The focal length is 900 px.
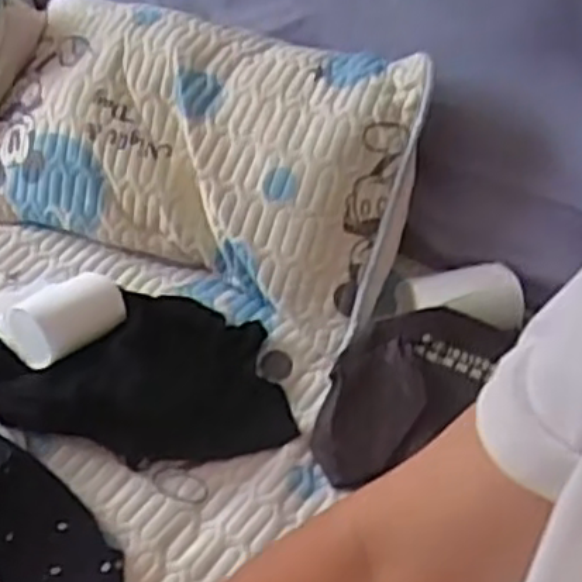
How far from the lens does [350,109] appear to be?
3.890 feet

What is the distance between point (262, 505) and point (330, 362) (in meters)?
0.237

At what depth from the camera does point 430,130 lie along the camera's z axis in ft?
4.076

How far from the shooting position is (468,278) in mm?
1232

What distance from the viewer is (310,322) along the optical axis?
3.976ft

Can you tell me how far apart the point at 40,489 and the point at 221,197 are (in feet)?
1.486

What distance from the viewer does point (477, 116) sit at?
1238mm

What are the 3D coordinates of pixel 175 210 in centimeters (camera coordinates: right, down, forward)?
(-16.3, -10.9, 125.8)

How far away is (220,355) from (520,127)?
48.2cm

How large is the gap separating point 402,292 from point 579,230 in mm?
233

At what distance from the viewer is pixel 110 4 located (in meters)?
1.348

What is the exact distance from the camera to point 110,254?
1276 millimetres

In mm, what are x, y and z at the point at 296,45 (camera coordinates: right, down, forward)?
(1, -334, 1312)

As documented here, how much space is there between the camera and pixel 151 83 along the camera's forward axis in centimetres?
127.0

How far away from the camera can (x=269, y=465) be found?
108.6cm

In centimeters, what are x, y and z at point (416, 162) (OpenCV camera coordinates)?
(15.5, -15.9, 121.6)

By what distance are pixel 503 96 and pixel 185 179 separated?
42.2cm

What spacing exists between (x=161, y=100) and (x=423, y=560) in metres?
0.991
